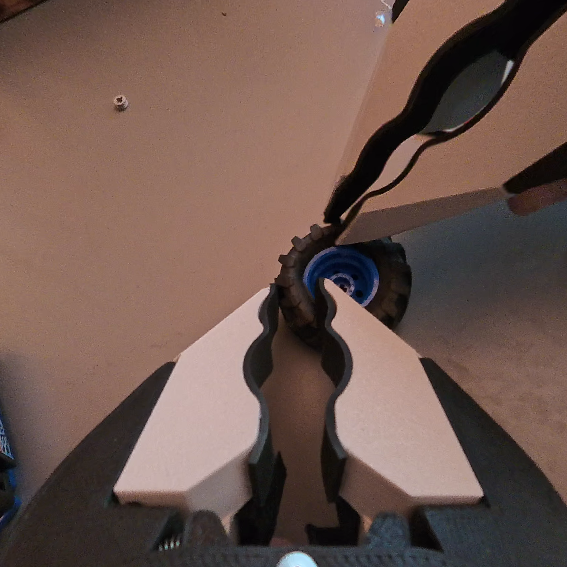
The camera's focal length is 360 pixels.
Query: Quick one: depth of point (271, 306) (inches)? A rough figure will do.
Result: 5 in
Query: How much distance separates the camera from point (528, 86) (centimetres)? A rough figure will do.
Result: 9 cm
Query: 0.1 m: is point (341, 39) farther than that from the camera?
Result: Yes
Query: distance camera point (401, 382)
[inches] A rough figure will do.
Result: 3 in
